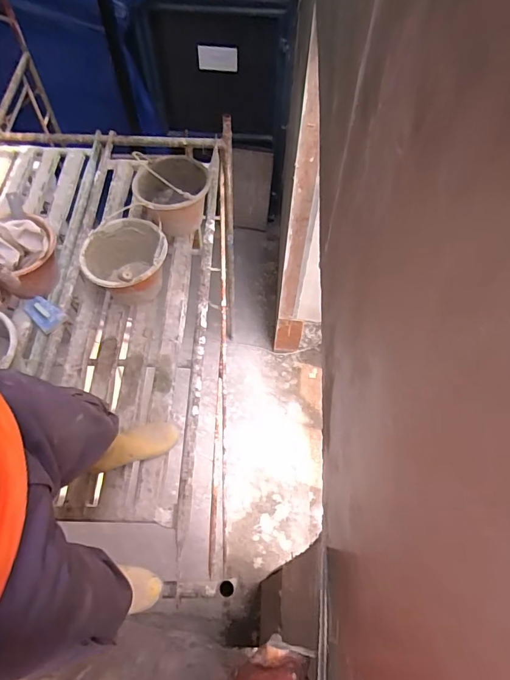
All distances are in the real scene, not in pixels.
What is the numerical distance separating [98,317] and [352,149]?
3.841 ft

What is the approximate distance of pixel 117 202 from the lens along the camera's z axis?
1.829 metres

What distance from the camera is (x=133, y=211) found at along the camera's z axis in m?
1.568

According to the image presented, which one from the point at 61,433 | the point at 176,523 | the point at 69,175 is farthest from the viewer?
the point at 69,175

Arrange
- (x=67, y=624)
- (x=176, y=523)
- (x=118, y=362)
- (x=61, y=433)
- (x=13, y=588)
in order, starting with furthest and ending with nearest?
(x=118, y=362), (x=176, y=523), (x=61, y=433), (x=67, y=624), (x=13, y=588)

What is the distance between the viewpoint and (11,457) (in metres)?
0.492

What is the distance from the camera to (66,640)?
1.827 feet

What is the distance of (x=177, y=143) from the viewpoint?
6.634 ft

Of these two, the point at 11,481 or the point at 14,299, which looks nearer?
the point at 11,481

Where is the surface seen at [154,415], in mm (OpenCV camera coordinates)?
(-311, 234, 1308)

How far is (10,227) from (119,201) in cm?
61.7

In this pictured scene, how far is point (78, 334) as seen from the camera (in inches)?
57.83

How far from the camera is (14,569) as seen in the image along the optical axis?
0.476 metres

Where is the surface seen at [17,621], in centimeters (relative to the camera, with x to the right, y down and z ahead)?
(-26.3, 31.2, 46.8)

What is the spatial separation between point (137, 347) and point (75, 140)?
1291mm

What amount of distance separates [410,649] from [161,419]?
3.013ft

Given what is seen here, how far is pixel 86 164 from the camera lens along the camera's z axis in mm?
1974

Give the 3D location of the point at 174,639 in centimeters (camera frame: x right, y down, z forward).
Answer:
(-29.3, 108.9, 154.0)

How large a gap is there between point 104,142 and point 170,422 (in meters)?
1.518

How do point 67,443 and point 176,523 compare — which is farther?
point 176,523

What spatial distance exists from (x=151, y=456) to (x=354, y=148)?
99.2 cm

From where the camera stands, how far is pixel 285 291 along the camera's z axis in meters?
2.775

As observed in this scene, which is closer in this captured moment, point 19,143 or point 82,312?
point 82,312
